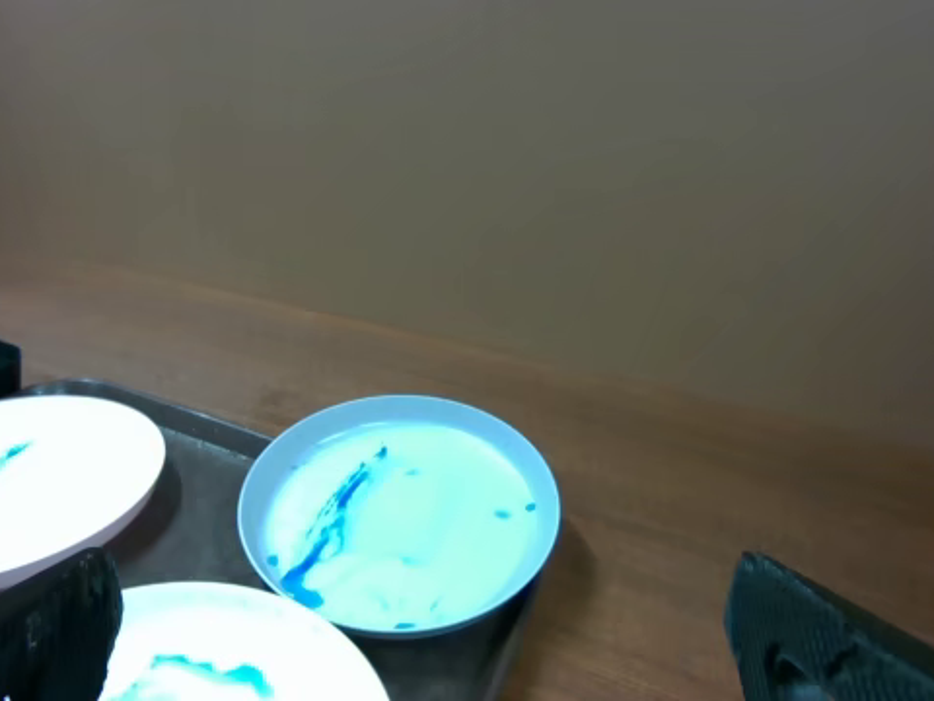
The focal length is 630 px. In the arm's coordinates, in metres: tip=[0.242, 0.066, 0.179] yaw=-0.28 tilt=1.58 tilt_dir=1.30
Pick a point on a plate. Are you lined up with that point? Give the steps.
Plate: at (401, 497)
Spot straight below the gripper: below the picture
Gap right in the picture ≈ -0.002 m
Gap up in the picture ≈ 0.244 m
Picture right, in the arm's axes = (cos(yaw), sin(yaw)) = (cos(-0.28), sin(-0.28)) = (0.961, -0.276)
Picture up, in the arm's axes = (-sin(yaw), cos(yaw)) = (0.276, 0.961)
Move = gap right × picture right + gap up × picture up = -0.002 × (0.961, -0.276) + 0.244 × (0.276, 0.961) = (0.065, 0.235) m
New position = tip + move = (0.242, 0.066) + (0.065, 0.235) = (0.307, 0.301) m
Length of the move = √(0.065² + 0.235²) = 0.244 m
Lined up (within 0.02 m)? 0.244 ≥ 0.02, so no
